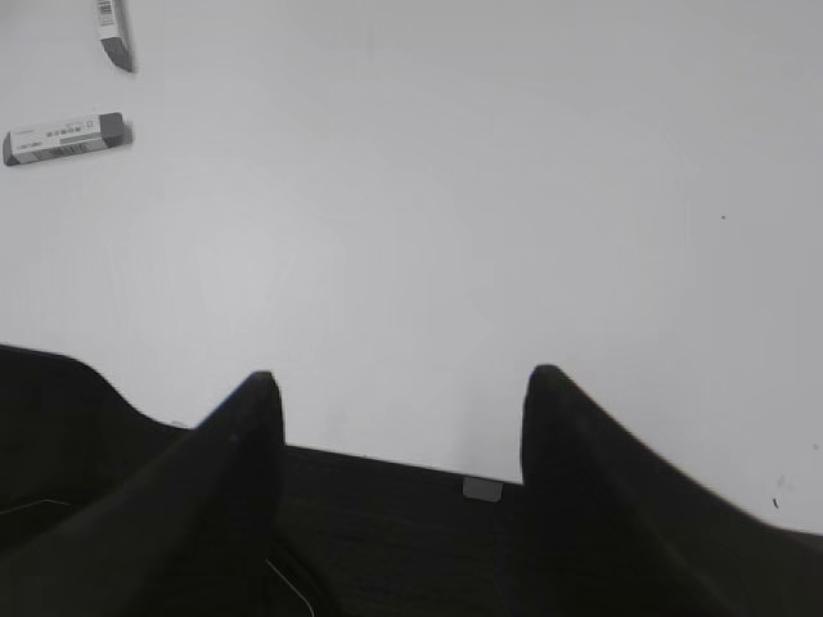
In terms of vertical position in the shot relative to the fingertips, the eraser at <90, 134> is further up.
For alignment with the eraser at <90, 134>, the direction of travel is left.
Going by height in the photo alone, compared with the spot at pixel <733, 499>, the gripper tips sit higher.
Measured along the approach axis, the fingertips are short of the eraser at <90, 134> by 9.5 in.
